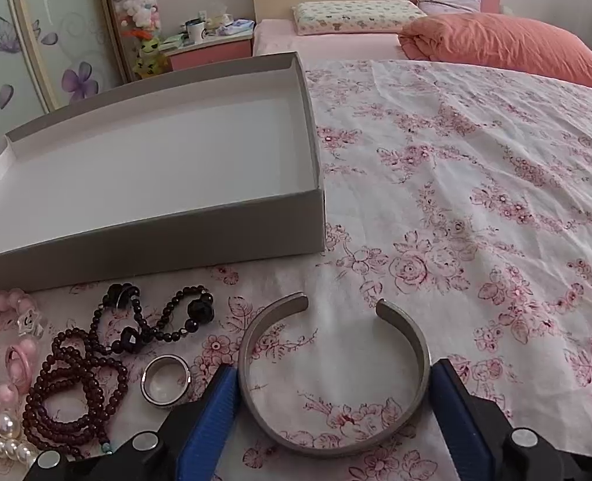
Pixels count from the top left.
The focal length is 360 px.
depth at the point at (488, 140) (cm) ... 21.6
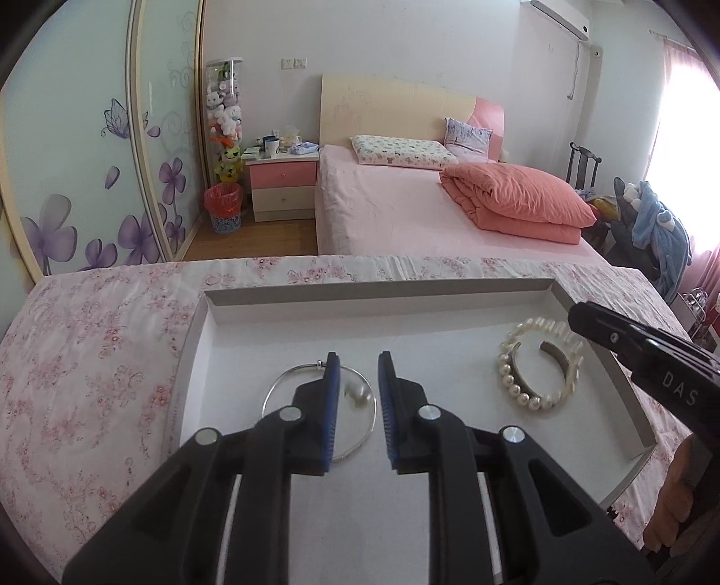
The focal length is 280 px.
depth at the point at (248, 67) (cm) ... 131.1
